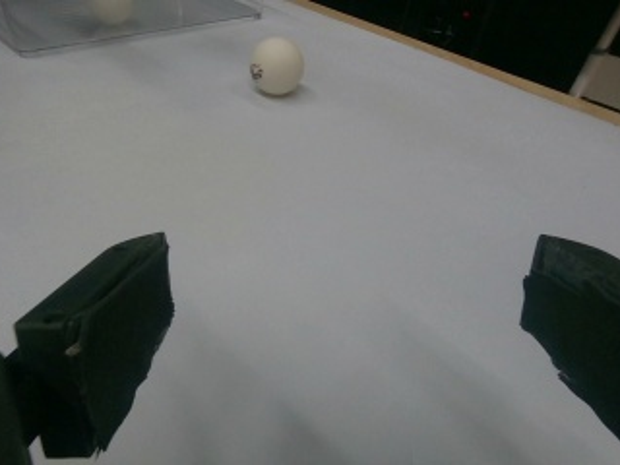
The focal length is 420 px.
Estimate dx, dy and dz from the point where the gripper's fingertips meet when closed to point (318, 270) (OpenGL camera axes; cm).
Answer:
(-0.3, -1.1, -7.8)

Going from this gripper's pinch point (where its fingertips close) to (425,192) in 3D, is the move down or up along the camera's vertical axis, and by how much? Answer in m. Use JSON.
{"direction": "up", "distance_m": 0.029}

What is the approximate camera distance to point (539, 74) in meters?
1.563

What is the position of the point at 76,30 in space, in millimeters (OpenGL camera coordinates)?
(-202, 176, -359)

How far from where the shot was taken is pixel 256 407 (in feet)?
0.459

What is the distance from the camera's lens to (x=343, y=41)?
1.423ft

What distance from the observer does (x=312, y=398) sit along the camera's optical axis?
0.145m

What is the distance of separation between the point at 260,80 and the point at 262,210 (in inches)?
5.19

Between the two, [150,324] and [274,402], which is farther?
[274,402]

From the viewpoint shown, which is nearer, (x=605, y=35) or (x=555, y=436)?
(x=555, y=436)

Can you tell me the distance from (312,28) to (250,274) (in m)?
0.364

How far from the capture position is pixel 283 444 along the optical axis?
13.2cm

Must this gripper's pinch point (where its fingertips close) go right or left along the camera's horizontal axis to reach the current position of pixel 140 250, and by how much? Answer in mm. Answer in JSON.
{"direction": "left", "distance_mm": 38}

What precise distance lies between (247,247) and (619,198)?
236 mm

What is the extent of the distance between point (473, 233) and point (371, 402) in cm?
11.7

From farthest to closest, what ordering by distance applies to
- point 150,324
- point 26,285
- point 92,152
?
point 92,152
point 26,285
point 150,324

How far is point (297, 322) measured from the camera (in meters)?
0.167

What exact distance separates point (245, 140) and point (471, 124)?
0.570 feet

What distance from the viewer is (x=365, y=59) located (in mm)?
401

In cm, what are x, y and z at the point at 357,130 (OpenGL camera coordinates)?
(3.3, 7.0, -29.2)

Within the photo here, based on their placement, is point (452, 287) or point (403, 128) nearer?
point (452, 287)

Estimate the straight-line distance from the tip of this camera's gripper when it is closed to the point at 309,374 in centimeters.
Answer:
5.9

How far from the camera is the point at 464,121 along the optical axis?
0.324 m

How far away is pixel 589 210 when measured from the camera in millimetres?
252

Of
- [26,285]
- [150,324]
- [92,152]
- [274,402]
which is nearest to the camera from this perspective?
[150,324]

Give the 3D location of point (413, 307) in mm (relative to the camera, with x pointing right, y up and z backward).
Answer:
(44, -32, -181)

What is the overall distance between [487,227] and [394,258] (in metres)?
0.063
